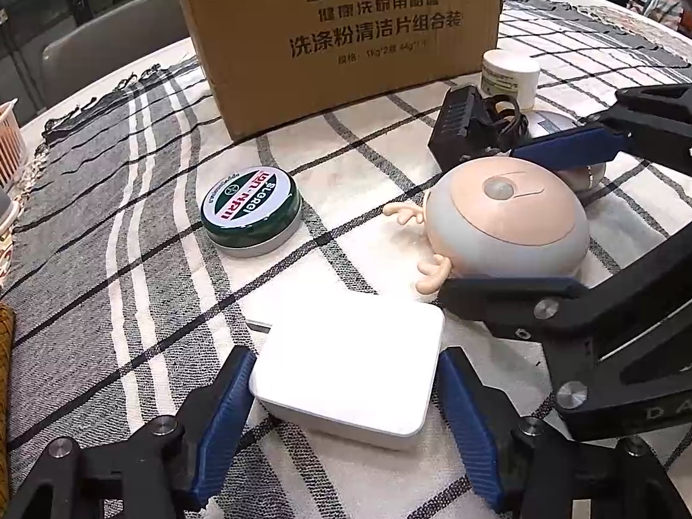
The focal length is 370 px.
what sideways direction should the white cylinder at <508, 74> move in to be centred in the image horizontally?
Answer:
left
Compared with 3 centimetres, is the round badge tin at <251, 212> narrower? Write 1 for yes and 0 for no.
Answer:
0
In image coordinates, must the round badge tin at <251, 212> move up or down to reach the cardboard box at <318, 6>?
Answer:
up
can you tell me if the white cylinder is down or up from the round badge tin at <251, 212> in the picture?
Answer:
up
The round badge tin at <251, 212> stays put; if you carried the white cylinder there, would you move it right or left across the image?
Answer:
left
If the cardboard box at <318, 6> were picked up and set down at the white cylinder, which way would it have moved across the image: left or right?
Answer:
right
